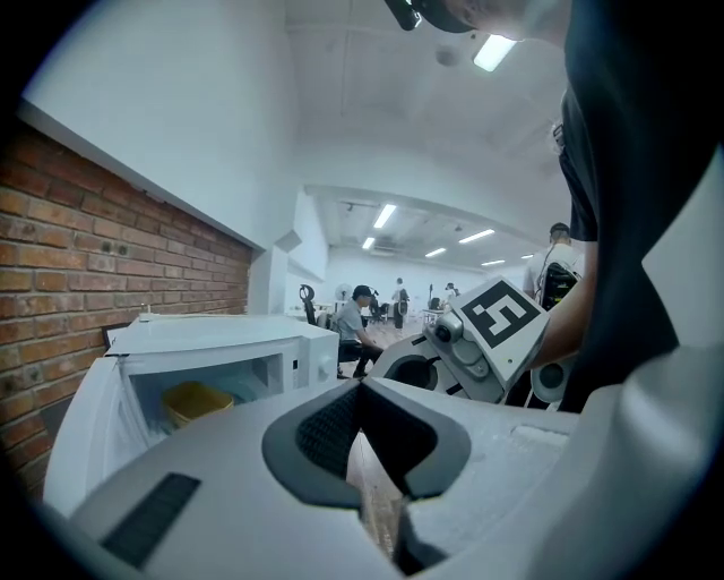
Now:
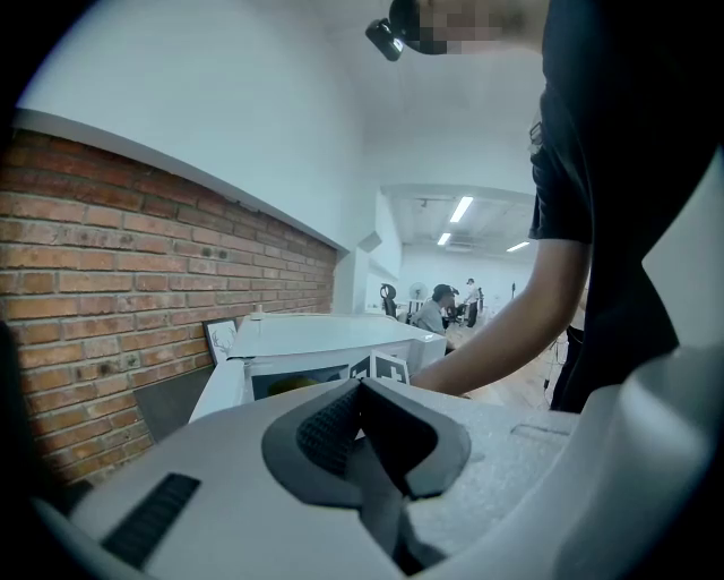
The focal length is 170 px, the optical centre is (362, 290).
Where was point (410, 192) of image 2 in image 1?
[333, 194]
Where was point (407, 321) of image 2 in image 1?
[325, 320]
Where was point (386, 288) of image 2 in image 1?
[305, 289]
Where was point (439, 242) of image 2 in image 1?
[364, 246]
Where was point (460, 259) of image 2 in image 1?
[384, 263]
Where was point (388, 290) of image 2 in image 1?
[308, 291]
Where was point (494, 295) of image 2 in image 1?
[415, 295]
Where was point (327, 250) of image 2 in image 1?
[240, 248]
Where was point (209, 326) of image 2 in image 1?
[109, 332]
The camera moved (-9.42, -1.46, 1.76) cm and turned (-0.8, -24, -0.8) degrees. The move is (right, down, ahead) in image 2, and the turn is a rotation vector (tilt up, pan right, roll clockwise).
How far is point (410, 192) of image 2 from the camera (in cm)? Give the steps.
In image 1: (333, 194)
Lens distortion: too large to triangulate
Estimated depth ~ 166.5 cm
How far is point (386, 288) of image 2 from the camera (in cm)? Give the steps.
In image 1: (305, 289)
Lens distortion: small
Corrected for the turn = (305, 289) rotated by (0.8, 24, 0.8) degrees = (378, 286)
Shift in x = 378 - 386 = -8 px, too small to triangulate
Estimated depth ~ 184.3 cm
